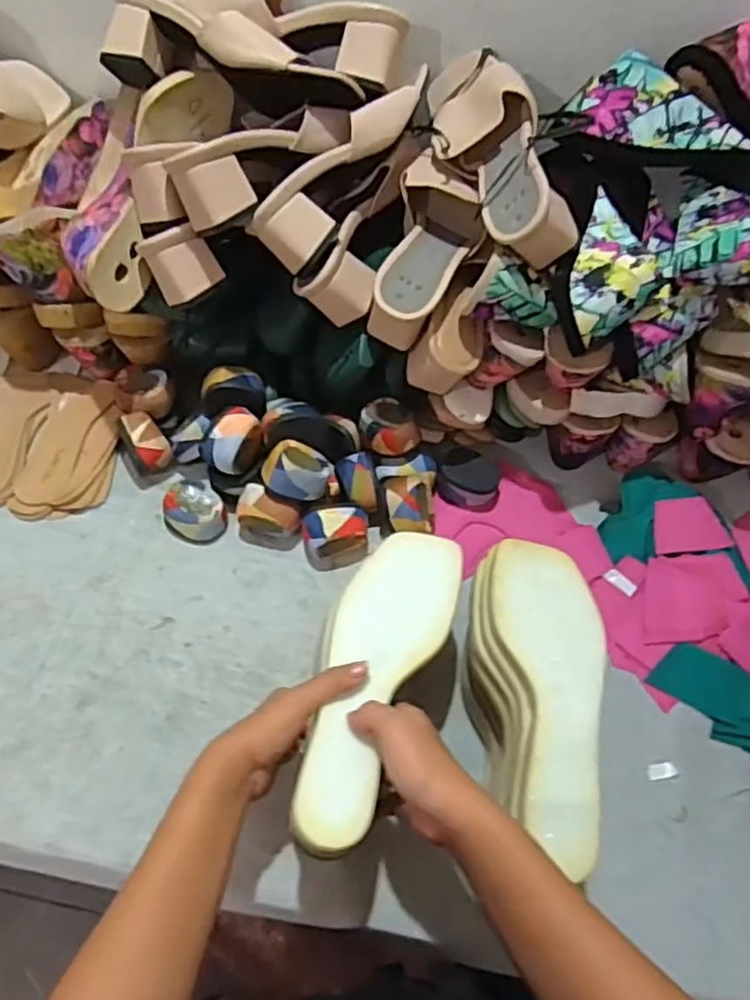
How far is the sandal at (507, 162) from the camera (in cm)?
60.0
